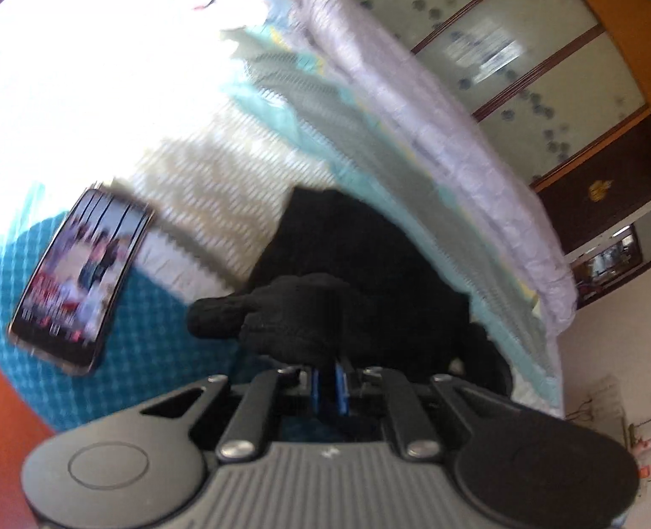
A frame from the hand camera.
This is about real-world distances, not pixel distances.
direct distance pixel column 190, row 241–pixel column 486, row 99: 2.195m
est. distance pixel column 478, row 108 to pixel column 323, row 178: 1.946m
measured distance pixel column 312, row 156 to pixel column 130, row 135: 0.266m
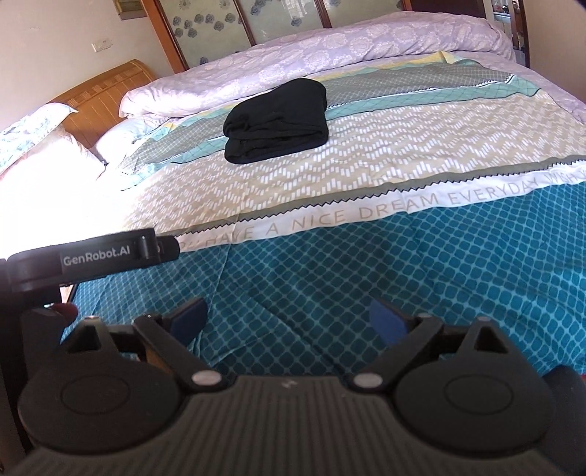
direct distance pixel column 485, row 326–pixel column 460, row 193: 0.246m
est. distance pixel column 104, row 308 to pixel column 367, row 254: 0.340m
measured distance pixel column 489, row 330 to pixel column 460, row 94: 0.608m
